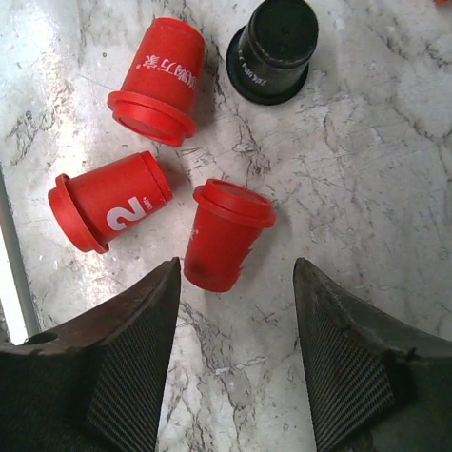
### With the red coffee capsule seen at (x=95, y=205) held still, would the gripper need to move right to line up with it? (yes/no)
no

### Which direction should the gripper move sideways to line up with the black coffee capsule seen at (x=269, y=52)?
right

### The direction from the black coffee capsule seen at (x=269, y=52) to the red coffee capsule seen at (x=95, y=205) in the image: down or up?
down

